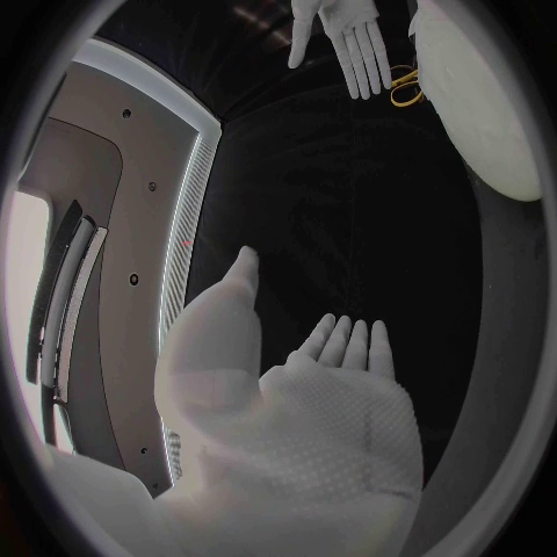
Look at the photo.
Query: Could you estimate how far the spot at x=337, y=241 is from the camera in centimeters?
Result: 54.6 centimetres
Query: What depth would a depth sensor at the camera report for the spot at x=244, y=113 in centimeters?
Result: 101.5 centimetres
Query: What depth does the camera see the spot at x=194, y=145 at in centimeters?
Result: 105.1 centimetres
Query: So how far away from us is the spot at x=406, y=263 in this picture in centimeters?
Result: 41.0 centimetres
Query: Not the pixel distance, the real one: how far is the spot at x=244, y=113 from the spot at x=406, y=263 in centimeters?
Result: 141.5 centimetres
